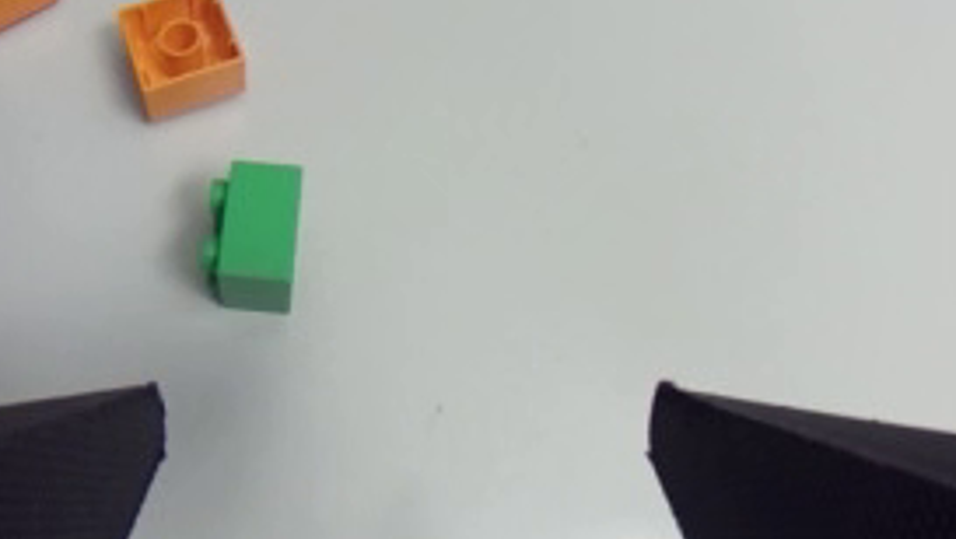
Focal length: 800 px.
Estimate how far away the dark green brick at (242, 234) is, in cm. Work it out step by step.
Physical span ≈ 2.2 cm
Endpoints: (210, 232), (297, 240)
Span in the image = √((297 - 210)² + (240 - 232)²) = 87 px
Depth = focal length · physical span / span in the image = 800 · 2.2 / 87 = 20.2 cm
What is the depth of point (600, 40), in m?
0.280
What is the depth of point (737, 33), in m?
0.295
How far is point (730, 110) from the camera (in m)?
0.279
